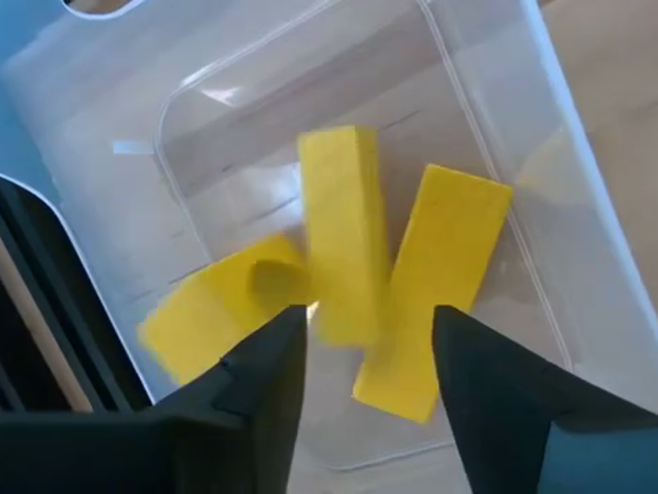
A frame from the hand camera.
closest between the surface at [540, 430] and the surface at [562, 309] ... The surface at [540, 430].
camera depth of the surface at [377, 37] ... 6 inches.
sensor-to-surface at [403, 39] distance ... 6 inches.
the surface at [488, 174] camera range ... 6 inches.
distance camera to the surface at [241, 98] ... 7 inches.
